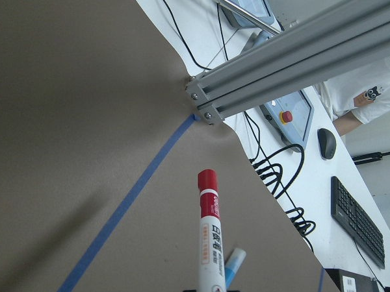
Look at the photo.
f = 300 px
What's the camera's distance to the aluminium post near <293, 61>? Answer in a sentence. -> The aluminium post near <293, 61> is at a depth of 0.321 meters.
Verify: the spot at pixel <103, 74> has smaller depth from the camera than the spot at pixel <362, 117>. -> yes
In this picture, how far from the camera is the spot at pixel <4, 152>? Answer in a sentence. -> The camera depth at the spot at pixel <4, 152> is 0.233 meters.
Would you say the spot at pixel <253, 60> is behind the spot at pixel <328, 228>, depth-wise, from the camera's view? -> no
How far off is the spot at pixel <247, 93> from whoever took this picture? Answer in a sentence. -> Judging by eye, the spot at pixel <247, 93> is 0.371 meters from the camera.
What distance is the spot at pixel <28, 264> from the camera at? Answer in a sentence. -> The spot at pixel <28, 264> lies at roughly 0.226 meters from the camera.
